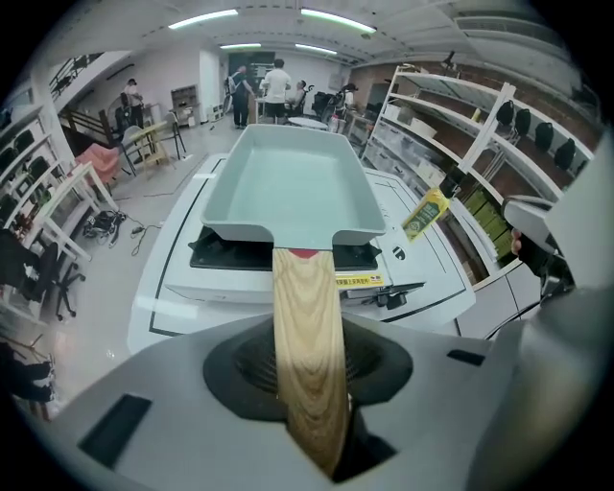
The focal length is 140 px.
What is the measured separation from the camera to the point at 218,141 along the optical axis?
2400 millimetres

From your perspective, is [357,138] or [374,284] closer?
[374,284]

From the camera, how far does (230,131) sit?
2833 mm

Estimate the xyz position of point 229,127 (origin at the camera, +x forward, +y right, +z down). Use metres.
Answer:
(3.069, -2.091, -3.212)

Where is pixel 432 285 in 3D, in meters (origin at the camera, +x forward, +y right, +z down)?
(0.263, 0.291, 0.097)

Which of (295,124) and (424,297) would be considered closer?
(424,297)

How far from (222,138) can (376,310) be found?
3.86 metres

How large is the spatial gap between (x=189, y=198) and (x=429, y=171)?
2.31m

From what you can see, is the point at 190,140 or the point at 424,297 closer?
the point at 424,297

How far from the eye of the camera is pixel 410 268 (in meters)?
0.17

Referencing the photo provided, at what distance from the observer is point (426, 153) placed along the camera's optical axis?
1.44 metres

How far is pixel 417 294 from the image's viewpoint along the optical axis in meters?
0.24

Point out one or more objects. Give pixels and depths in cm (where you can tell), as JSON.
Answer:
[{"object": "pan", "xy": [294, 182]}, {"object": "burner grate", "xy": [220, 252], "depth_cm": 14.6}]

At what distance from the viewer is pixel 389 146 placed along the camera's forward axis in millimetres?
1904

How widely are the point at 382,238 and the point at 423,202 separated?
16.0 centimetres

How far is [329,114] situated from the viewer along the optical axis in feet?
8.35

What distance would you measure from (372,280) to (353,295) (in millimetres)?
29

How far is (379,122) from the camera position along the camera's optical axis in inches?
79.30
